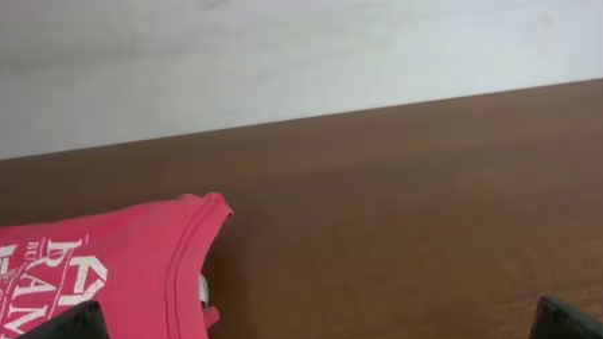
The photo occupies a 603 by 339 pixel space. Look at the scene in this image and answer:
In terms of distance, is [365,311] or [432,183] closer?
[365,311]

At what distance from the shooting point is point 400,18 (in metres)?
0.573

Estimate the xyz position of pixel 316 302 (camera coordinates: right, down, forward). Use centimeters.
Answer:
(1.2, 9.9, 32.6)

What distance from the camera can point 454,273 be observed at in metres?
0.333

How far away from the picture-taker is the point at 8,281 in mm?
305

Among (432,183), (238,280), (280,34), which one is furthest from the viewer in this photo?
(280,34)

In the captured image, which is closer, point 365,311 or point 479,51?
point 365,311

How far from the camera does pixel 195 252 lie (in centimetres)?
32.9

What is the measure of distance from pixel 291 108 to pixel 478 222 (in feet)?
1.062

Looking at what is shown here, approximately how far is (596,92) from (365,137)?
35.2 centimetres

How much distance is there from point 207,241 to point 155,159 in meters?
0.257

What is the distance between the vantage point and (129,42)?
1.848 ft

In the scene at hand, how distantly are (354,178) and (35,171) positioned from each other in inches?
16.09

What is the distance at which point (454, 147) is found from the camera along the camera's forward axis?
1.661ft

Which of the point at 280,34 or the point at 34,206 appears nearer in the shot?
the point at 34,206

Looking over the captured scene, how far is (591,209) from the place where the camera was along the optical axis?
0.380 metres

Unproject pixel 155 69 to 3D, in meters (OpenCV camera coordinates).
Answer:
(-0.191, -0.131, 0.581)

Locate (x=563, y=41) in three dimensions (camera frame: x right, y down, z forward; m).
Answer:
(0.377, -0.185, 0.605)

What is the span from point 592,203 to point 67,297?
0.437 meters

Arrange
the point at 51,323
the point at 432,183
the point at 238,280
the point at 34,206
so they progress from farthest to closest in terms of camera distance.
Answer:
1. the point at 34,206
2. the point at 432,183
3. the point at 238,280
4. the point at 51,323

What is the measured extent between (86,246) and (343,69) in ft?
1.300

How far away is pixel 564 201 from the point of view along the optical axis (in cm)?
39.4

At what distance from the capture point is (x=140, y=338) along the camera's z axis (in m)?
0.273
